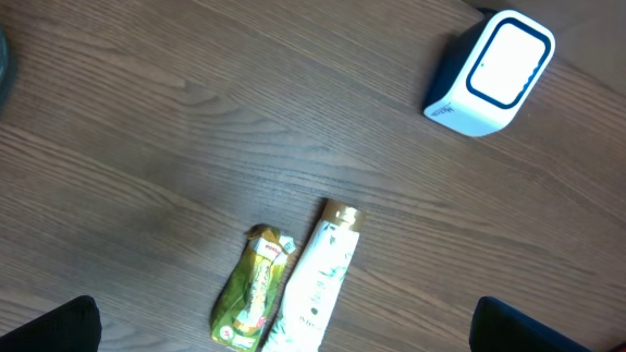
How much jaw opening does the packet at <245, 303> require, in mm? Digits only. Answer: 54
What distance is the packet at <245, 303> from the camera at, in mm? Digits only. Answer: 378
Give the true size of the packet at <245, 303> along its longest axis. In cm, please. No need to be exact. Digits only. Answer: 14
